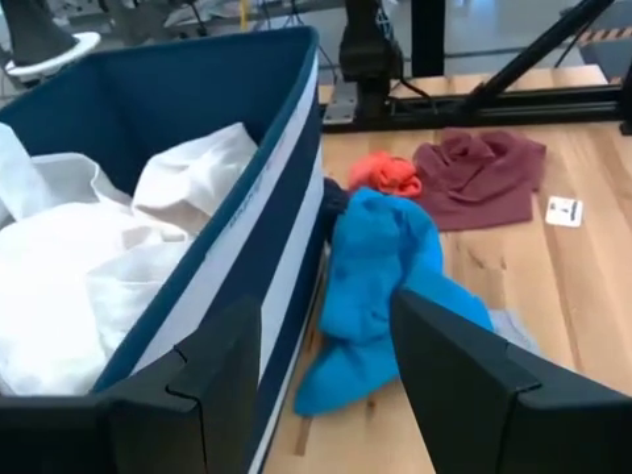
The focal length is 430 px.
the point at [20, 300] distance from viewpoint (cm) ... 27.1
the point at [304, 204] farther than the point at [121, 269] by (cm) ... 14.4
the point at [481, 211] distance from viewpoint (cm) ... 53.6
the point at [531, 167] observed depth (cm) ... 56.1
camera-nearest of the point at [335, 144] and the point at [436, 440] ... point at [436, 440]
